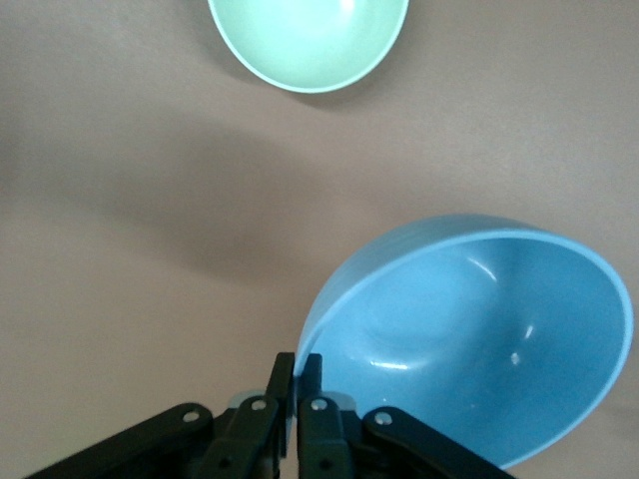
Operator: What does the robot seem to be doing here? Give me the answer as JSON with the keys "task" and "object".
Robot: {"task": "holding a bowl by its rim, perhaps to move it", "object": "blue bowl"}
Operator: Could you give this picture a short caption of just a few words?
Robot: Gripper holding blue bowl near mint bowl
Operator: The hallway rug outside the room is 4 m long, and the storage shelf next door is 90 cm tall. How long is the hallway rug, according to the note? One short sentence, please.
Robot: The hallway rug is 4 m long.
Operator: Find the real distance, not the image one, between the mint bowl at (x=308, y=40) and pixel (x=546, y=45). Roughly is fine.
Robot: 205 mm.
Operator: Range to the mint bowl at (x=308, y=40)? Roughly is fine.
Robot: 305 mm.
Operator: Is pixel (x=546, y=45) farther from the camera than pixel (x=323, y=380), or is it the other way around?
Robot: Pixel (x=546, y=45).
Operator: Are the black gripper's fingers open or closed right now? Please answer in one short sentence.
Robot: The fingers are closed around the rim of the blue bowl.
